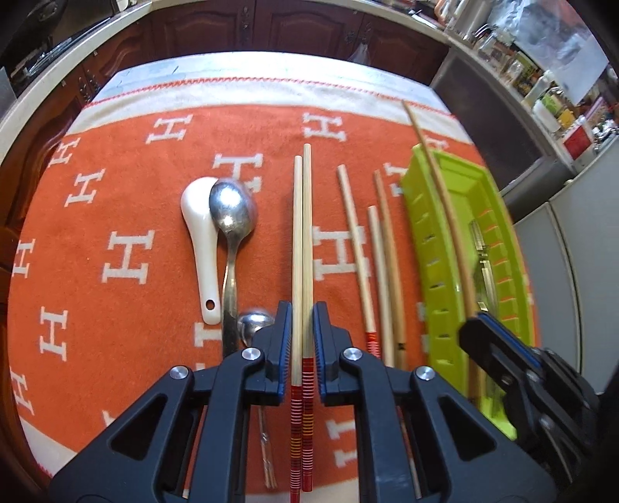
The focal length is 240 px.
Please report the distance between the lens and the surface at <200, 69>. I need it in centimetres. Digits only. 27.6
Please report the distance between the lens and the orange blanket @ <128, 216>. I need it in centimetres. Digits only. 16.5
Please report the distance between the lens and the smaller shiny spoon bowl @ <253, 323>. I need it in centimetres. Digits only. 15.1
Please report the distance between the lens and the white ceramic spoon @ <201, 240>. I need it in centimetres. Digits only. 15.6
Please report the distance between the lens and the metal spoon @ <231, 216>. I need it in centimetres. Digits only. 16.5
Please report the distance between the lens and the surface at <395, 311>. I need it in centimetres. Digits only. 16.9
